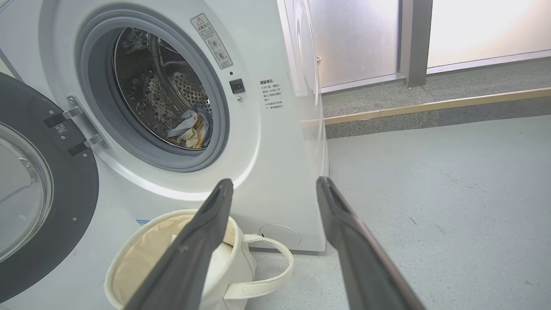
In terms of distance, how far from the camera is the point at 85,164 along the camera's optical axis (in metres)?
0.48

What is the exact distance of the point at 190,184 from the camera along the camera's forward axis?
0.55 meters

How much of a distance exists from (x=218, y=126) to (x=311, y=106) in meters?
0.21

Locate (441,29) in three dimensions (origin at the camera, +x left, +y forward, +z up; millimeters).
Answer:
(-864, 1042, 645)

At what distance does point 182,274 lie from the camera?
6.1 centimetres

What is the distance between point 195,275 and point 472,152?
1045 millimetres

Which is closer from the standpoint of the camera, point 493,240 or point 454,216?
point 493,240

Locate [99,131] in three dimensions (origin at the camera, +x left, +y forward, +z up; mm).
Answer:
(418, 501, 56)

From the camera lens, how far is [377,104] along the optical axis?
1015 mm

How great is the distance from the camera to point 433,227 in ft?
1.87

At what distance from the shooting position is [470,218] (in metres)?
0.56

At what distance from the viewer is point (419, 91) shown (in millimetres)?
1037

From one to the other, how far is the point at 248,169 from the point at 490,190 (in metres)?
0.74

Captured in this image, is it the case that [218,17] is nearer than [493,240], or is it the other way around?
[218,17]

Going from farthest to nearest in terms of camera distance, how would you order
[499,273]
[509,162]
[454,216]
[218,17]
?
[509,162]
[454,216]
[499,273]
[218,17]

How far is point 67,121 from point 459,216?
1.01 metres

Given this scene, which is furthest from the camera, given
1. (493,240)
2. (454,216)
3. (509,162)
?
(509,162)

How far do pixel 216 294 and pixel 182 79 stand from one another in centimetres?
70.7

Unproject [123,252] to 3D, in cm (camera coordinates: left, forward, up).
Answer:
(34.7, 48.1, -22.6)

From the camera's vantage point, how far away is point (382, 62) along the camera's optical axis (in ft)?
3.82

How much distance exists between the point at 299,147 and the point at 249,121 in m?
0.11

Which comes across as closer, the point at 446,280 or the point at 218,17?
the point at 218,17

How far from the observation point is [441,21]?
3.361 ft
